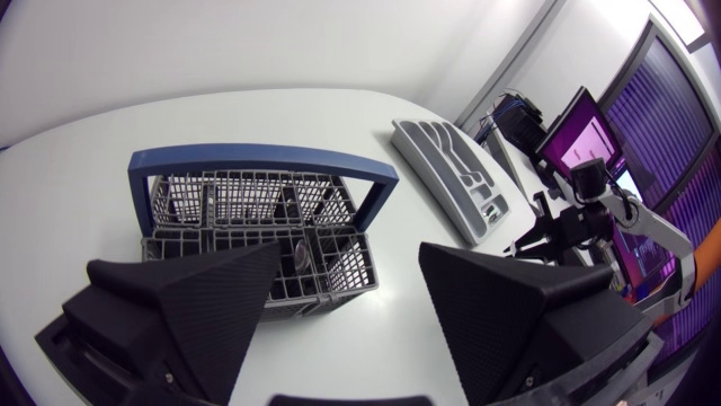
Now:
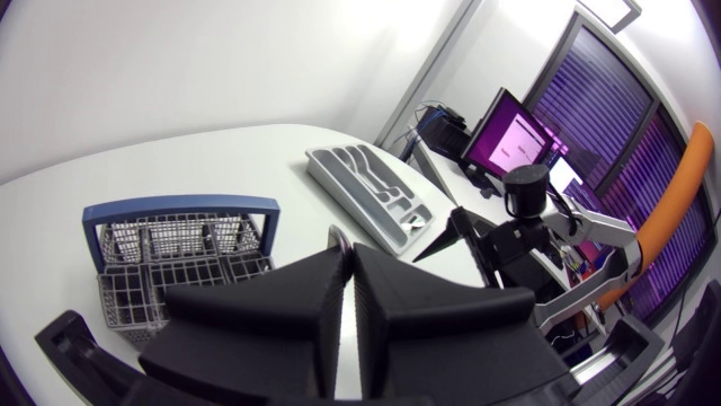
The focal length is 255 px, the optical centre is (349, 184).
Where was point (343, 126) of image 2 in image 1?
[423, 102]
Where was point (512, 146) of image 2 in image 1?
[584, 148]
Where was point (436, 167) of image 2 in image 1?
[510, 158]
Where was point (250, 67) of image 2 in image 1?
[338, 25]
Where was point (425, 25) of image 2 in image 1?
[511, 9]
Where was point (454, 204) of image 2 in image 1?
[526, 197]
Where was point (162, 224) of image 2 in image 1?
[234, 182]
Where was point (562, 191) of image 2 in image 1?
hidden
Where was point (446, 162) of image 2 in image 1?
[519, 155]
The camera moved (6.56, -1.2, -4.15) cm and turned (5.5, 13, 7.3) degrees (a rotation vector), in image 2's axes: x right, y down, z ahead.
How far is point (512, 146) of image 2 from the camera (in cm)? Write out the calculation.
Same point in image 1: (584, 148)
Lens distortion: too large to triangulate
Depth by eye ≈ 127.0 cm
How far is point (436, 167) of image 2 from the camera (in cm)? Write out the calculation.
Same point in image 1: (510, 158)
Lens distortion: too large to triangulate
Depth by eye ≈ 126.5 cm
